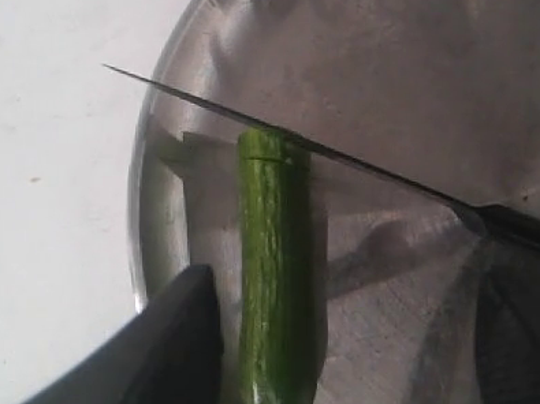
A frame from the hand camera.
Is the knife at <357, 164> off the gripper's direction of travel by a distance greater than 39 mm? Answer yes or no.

No

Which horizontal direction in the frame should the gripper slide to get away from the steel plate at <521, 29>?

Left

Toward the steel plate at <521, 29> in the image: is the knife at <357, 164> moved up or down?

Up

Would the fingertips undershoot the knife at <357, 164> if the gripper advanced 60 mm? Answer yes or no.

Yes

